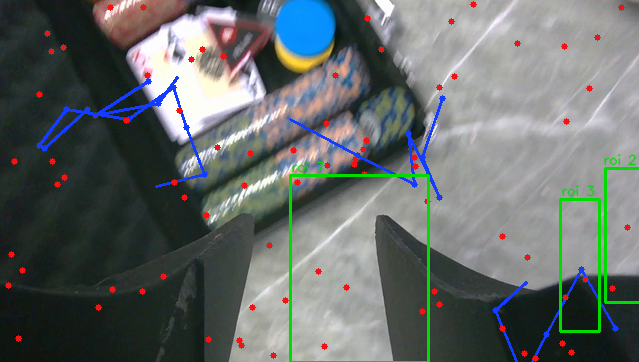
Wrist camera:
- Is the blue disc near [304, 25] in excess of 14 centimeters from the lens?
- Yes.
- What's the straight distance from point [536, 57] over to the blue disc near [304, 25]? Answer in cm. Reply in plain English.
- The vector from point [536, 57] to the blue disc near [304, 25] has a length of 20.6 centimeters.
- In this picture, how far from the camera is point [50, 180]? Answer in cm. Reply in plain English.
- The distance between the lens and point [50, 180] is 20.8 centimeters.
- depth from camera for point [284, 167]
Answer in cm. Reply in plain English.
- In camera coordinates, point [284, 167] has a depth of 25.0 centimeters.
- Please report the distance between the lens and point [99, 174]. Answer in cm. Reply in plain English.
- Along the camera's viewing axis, point [99, 174] is 23.7 centimeters out.
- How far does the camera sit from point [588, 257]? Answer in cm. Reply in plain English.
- Looking through the camera, point [588, 257] is about 27.8 centimeters away.
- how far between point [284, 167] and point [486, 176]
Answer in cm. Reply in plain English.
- A straight line from point [284, 167] to point [486, 176] would be 17.6 centimeters long.
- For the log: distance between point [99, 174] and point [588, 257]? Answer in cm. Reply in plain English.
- Going straight from point [99, 174] to point [588, 257] covers 40.0 centimeters.
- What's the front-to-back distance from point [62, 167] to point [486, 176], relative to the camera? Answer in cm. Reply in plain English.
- Point [486, 176] is farther from the camera than point [62, 167] by 6.7 centimeters.
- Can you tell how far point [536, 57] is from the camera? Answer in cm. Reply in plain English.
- Point [536, 57] lies at roughly 28.7 centimeters from the camera.
